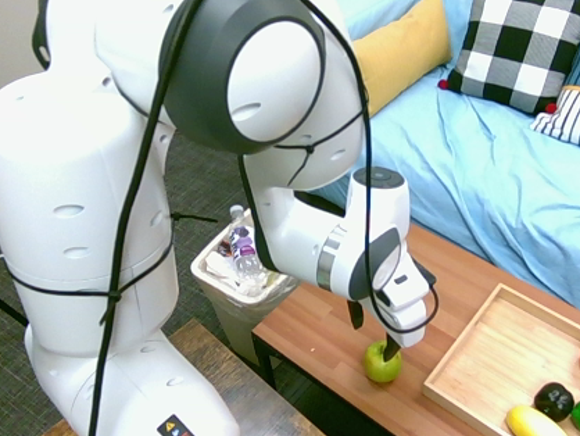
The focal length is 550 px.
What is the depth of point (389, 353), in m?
0.883
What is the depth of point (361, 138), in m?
0.507
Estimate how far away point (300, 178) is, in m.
0.511
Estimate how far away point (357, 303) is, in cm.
92.1
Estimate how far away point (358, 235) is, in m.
0.670
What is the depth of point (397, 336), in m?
0.814
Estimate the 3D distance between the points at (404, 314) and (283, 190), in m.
0.260
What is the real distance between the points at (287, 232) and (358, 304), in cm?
27.8
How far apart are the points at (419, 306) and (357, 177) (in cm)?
21.2
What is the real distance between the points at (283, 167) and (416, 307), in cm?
36.2
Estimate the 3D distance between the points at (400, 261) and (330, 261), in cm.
14.8
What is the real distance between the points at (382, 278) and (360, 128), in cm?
25.2
